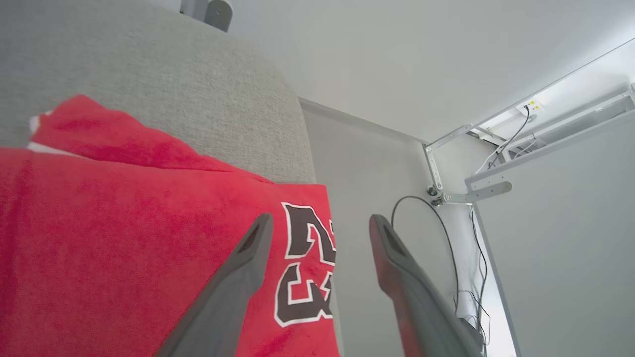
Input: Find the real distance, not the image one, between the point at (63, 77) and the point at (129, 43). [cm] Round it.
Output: approximately 6 cm
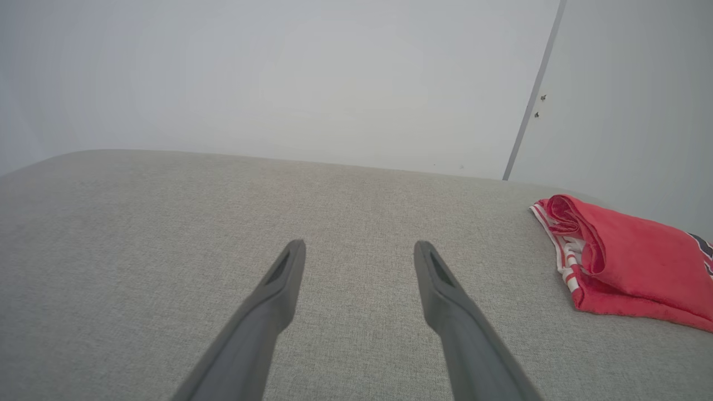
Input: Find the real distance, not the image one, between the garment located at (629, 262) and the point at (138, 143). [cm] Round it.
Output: approximately 98 cm
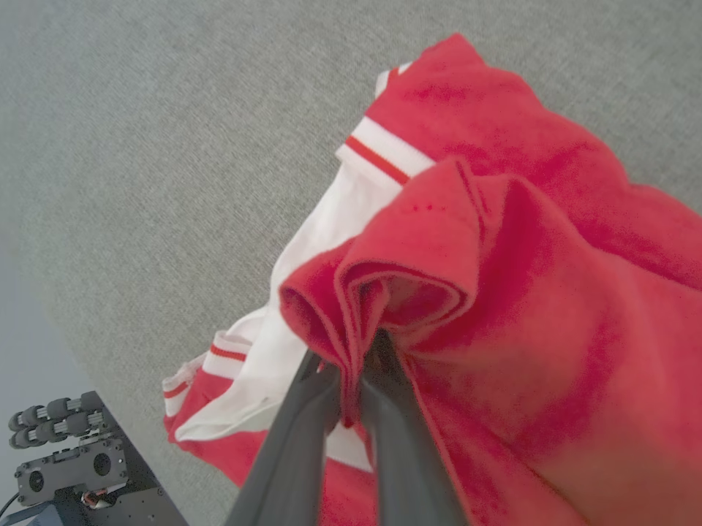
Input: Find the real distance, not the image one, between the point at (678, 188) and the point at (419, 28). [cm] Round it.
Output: approximately 11 cm
